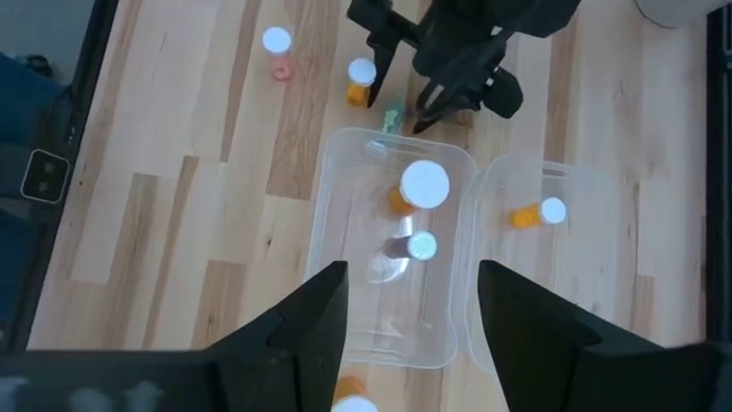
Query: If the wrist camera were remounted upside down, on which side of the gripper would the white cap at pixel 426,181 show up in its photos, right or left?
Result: Left
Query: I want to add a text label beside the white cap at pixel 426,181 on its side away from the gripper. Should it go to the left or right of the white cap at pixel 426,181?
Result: Right
